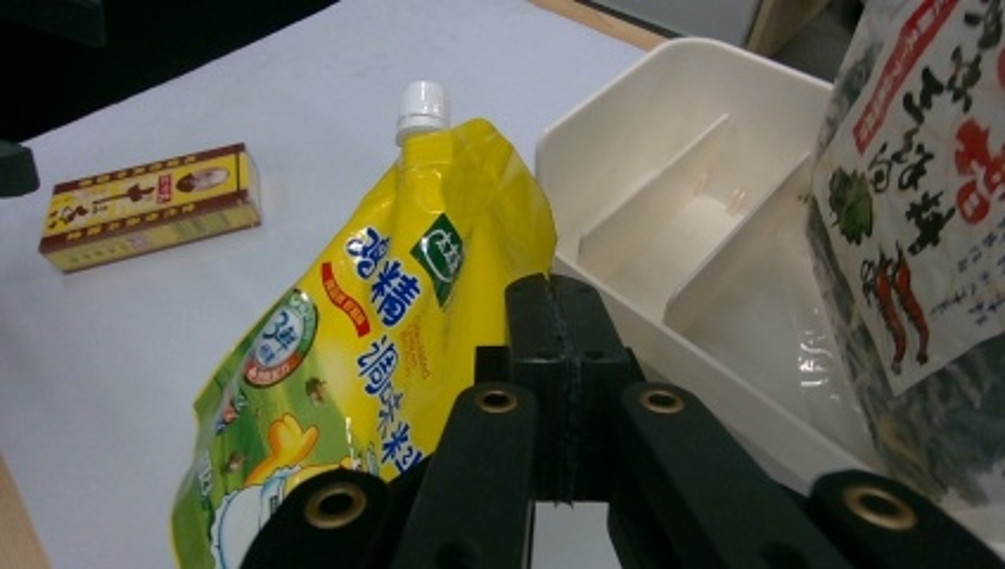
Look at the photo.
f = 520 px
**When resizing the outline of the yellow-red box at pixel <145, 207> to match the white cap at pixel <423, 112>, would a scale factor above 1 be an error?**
yes

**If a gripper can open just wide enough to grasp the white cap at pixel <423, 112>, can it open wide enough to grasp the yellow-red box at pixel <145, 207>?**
no

